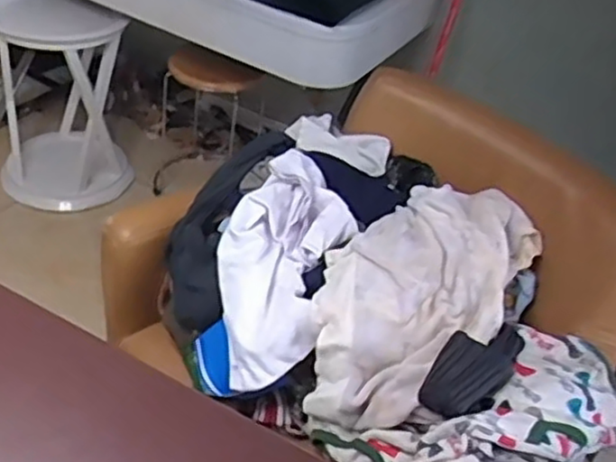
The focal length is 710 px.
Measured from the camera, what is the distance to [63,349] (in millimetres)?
702

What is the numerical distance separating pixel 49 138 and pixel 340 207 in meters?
1.347

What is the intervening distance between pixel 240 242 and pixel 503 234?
0.380 meters

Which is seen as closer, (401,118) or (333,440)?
(333,440)

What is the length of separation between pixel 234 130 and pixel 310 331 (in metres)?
1.440

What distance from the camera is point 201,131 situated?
2312 mm

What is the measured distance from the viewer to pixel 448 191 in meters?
1.010

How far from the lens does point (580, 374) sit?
0.924 meters

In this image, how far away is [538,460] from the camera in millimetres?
828

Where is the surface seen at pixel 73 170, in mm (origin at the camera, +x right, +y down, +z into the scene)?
(-687, -179, 2051)

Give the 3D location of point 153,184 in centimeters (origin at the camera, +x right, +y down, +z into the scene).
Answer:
(-47.7, -14.4, 217.9)

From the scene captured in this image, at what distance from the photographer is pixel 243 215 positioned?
100.0cm

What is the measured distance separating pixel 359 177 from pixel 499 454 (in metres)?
0.487

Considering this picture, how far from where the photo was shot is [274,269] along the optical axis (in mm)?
1012

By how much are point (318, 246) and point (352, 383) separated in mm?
203

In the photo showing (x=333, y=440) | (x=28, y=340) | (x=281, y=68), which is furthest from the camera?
(x=281, y=68)

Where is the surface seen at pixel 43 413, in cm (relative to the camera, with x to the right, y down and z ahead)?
(-25.7, 17.8, 68.0)

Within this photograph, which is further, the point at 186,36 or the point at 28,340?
the point at 186,36

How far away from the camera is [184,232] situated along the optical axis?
1077 millimetres

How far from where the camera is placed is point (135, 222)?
110.9 centimetres

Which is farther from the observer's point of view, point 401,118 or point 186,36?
point 186,36

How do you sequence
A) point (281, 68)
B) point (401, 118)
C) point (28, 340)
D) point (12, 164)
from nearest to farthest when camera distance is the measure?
1. point (28, 340)
2. point (401, 118)
3. point (281, 68)
4. point (12, 164)

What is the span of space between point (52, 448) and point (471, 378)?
0.496 metres
